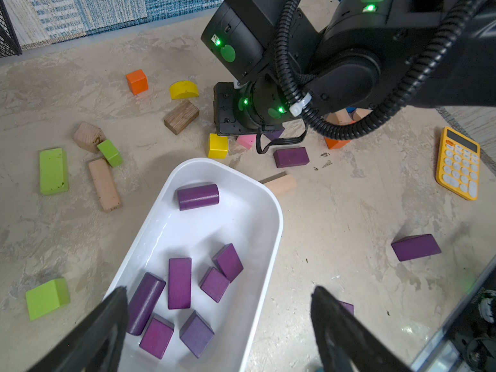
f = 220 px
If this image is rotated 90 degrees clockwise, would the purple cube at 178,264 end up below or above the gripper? above
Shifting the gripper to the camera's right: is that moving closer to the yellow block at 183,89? no
